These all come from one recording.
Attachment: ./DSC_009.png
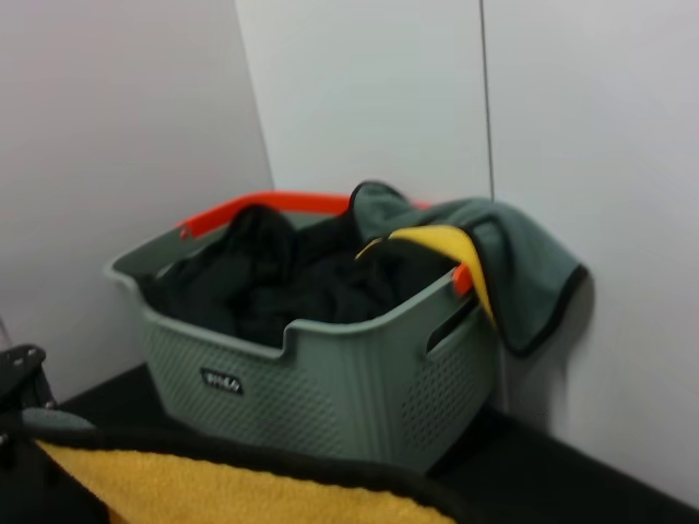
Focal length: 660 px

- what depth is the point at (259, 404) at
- The depth is 628 millimeters.
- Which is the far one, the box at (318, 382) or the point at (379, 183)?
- The point at (379, 183), it's more distant.
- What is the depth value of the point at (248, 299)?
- It's 691 millimeters away.
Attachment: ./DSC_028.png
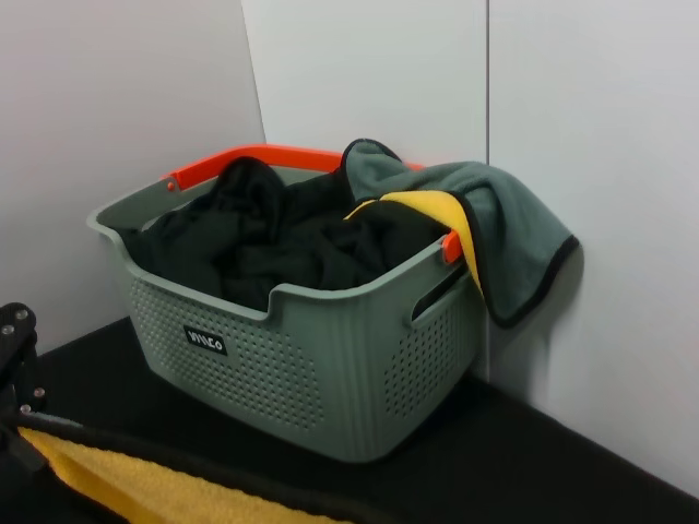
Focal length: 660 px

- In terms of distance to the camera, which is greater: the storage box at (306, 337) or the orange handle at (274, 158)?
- The orange handle is the farther one.
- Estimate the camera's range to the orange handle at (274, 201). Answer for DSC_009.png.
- Maybe 887 millimeters.
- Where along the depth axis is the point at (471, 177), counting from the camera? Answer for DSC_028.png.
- 646 millimeters from the camera.
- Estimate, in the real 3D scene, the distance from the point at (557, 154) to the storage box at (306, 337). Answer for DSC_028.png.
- I'd say 273 millimeters.
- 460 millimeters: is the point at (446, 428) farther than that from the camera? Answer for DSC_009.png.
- yes
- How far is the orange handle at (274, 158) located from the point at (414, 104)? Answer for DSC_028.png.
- The distance is about 235 millimeters.
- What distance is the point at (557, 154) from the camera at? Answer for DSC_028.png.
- The point at (557, 154) sits about 588 millimeters away.
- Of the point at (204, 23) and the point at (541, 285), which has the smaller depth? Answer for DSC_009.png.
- Looks like the point at (541, 285).
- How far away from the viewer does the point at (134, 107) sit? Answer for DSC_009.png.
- I'd say 838 millimeters.
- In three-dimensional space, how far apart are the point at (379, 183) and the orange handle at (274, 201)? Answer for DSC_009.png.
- ~180 millimeters
